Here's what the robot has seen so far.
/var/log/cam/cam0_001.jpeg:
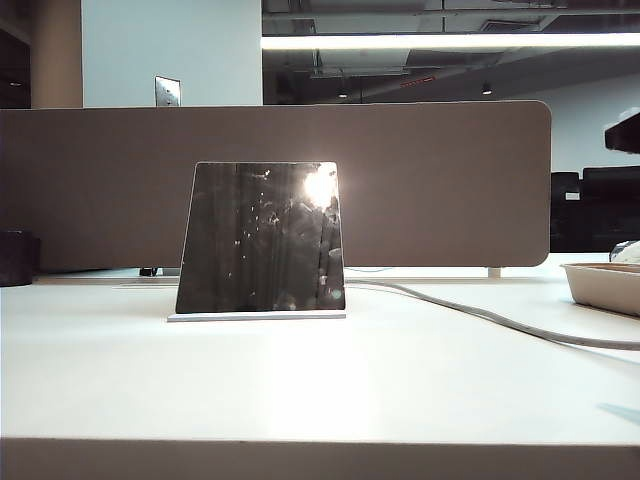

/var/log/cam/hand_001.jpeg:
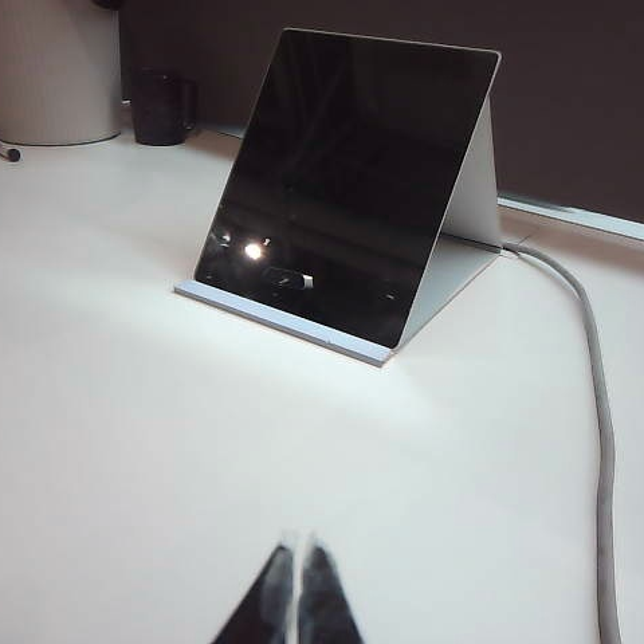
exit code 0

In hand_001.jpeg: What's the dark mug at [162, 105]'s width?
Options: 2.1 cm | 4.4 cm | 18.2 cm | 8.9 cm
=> 8.9 cm
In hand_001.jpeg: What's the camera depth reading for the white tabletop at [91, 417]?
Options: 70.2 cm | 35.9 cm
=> 35.9 cm
